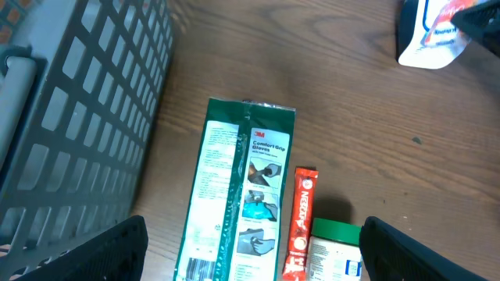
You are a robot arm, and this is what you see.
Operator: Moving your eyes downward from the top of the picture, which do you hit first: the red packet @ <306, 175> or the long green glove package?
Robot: the red packet
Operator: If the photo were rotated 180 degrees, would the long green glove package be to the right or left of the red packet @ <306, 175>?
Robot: right
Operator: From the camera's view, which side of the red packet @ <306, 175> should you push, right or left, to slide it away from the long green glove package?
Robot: left
